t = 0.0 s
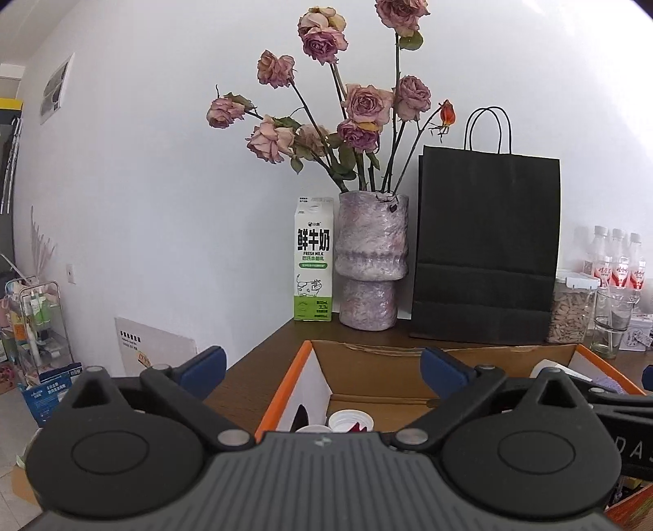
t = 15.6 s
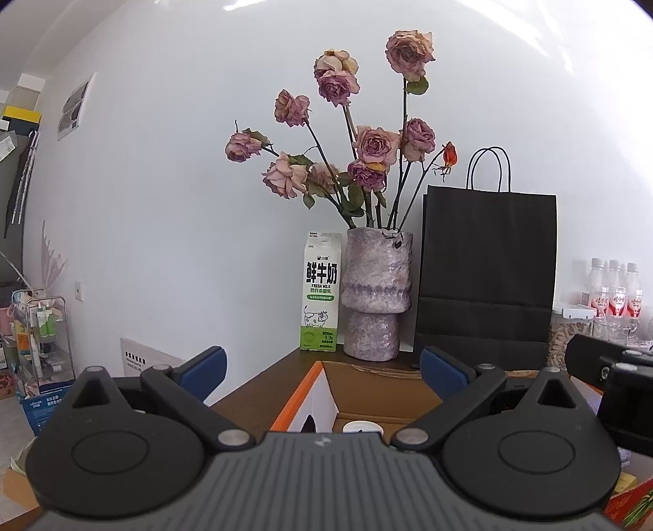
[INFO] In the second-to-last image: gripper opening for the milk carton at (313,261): 7.0 cm
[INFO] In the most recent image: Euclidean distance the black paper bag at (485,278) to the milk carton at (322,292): 30.4 cm
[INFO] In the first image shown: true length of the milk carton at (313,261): 23.3 cm
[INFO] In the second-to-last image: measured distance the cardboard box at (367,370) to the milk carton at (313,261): 28.5 cm
